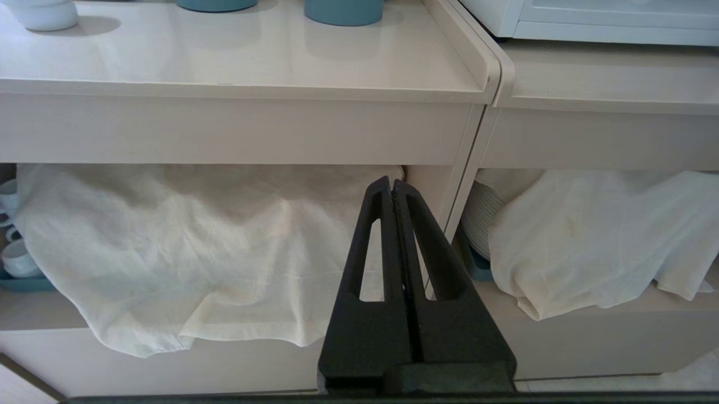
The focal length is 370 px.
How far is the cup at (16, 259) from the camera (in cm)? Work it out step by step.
Physical span: about 7.3 cm
Edge pixels: (8, 245), (27, 278)
Span in pixels = sqrt((27 - 8)^2 + (278 - 245)^2) = 38 px
Distance = focal length * physical span / span in pixels = 370 * 7.3 / 38 = 71.1 cm
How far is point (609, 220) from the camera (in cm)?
69.9
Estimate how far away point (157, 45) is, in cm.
42.8
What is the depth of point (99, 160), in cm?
42.0
